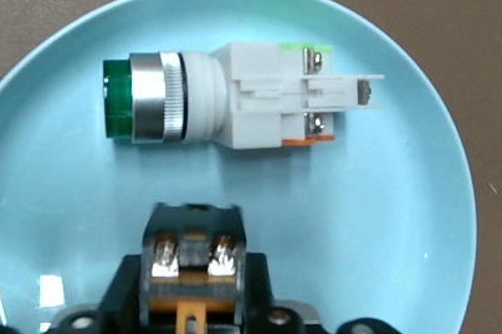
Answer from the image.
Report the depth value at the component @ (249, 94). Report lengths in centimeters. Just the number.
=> 14
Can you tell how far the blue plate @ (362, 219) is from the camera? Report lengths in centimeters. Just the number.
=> 18
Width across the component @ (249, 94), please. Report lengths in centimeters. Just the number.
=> 3
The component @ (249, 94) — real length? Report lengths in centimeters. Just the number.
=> 8
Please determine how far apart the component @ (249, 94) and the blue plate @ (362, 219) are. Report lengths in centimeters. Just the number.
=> 8
